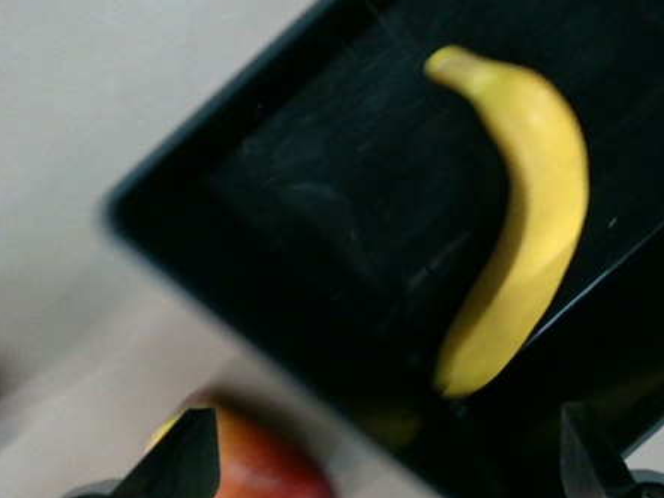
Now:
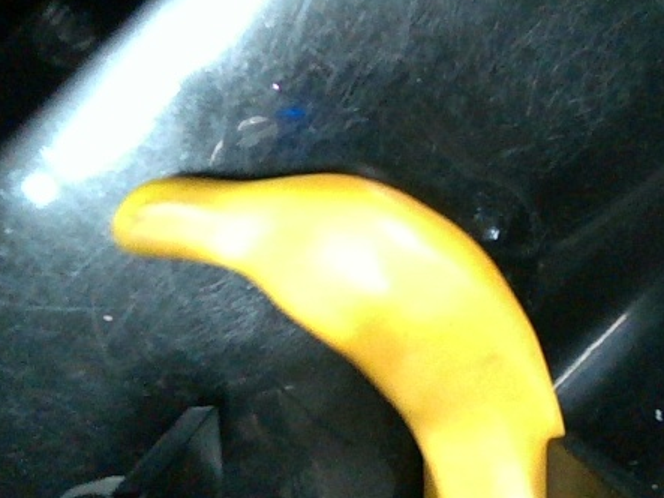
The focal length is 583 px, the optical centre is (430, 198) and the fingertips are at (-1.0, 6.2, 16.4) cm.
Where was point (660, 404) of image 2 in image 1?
[618, 213]
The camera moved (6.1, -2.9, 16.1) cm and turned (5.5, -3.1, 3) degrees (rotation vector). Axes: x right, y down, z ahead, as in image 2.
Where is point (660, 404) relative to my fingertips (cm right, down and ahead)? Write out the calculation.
In image 1: (618, 213)
Lens distortion: small
With the camera's turn undone = (618, 213) rotated by (-5.5, 3.1, -3) degrees = (657, 259)
Parallax in y = 259 − 404 = -145 px
Pixels from centre = 259 − 198 = 61 px
Depth = (focal length × move down − pixels from centre × move ahead) ÷ parallax = (583 × (-2.9) − 61 × 16.1) ÷ (-145) = (-1690.7 − 982.1) ÷ (-145) = -2672.8 ÷ (-145) = 18.4 cm
Right of the camera = (x − centre x) × depth ÷ focal length = (660 − 430) × 18.4 ÷ 583 = 7.3 cm
Down from the camera = (y − centre y) × depth ÷ focal length = (404 − 198) × 18.4 ÷ 583 = 6.5 cm
Offset = (right, down, depth) − fingertips = (7.3, 6.5, 18.4) − (-1.0, 6.2, 16.4) = (8.3, 0.3, 2.0) cm
Between the fingers? no
